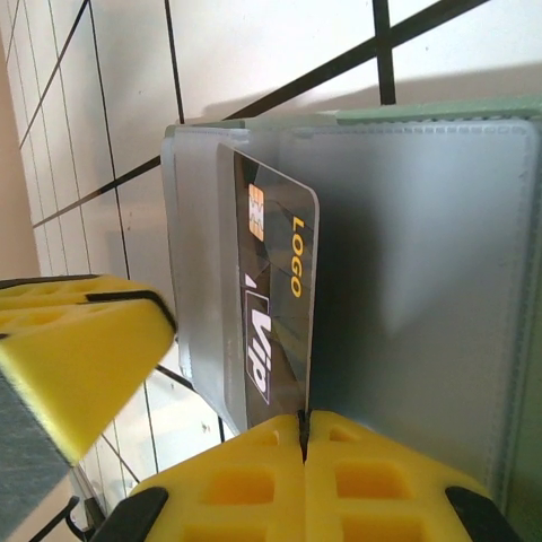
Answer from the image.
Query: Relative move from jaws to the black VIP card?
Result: left: 1 cm, then up: 5 cm, then forward: 1 cm
